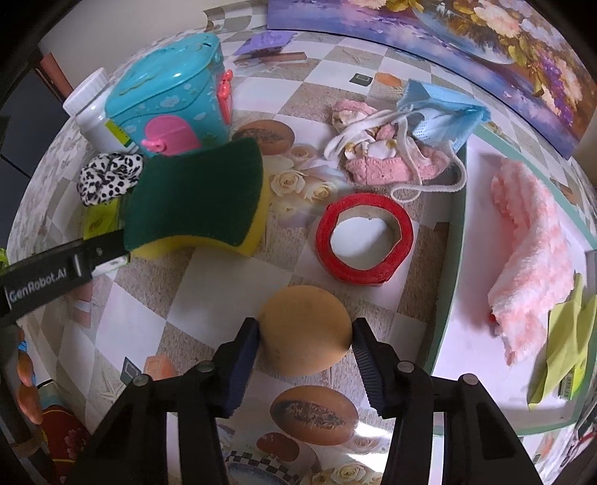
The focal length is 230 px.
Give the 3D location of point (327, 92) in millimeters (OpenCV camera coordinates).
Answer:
(24, -162, 173)

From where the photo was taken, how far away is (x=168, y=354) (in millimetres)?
123

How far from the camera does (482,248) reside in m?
0.13

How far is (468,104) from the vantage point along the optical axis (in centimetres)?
9.4

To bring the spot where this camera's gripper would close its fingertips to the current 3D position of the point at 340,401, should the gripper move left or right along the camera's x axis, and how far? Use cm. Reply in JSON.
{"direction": "right", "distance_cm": 2.1}

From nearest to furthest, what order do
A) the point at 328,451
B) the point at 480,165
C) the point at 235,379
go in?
the point at 235,379
the point at 328,451
the point at 480,165

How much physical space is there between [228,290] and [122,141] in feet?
0.60

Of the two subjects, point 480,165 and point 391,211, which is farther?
point 480,165

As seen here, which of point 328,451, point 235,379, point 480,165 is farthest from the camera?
point 480,165

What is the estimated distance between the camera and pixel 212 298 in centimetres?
13.1

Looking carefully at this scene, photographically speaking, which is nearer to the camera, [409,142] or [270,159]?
[409,142]

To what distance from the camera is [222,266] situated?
0.446ft

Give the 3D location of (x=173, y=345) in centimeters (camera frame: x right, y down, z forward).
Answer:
(-8.3, 5.3, 12.5)

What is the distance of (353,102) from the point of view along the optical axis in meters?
0.14

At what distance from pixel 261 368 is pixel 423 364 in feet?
0.31

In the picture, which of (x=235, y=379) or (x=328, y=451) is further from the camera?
(x=328, y=451)

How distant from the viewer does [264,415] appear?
114mm

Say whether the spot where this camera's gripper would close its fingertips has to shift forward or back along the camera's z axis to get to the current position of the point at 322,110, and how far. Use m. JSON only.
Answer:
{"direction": "forward", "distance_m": 0.037}

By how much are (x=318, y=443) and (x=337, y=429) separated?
0.01 m

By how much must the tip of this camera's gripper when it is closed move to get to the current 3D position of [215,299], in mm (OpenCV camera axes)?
(-54, -14, 2)

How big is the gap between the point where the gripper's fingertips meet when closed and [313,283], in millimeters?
25

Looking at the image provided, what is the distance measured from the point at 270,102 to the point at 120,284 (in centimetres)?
20.1

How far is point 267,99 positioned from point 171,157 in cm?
10.9

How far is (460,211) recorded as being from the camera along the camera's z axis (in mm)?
113

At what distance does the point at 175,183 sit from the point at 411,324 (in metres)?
0.17

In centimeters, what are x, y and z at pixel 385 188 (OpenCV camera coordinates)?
(5.8, -5.1, 14.6)

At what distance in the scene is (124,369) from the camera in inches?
4.72
